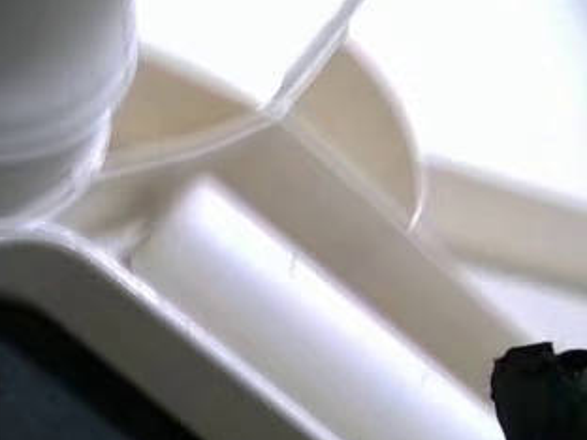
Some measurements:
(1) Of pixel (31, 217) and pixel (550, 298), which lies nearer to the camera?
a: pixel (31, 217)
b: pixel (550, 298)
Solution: a: pixel (31, 217)
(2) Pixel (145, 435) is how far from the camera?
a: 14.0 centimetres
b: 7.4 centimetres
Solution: a: 14.0 centimetres
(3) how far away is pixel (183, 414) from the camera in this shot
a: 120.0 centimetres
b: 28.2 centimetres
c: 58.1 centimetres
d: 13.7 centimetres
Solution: d: 13.7 centimetres
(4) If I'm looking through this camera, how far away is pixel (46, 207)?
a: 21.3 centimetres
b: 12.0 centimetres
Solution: b: 12.0 centimetres
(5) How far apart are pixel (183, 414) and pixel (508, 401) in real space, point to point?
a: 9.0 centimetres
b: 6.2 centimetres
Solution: b: 6.2 centimetres
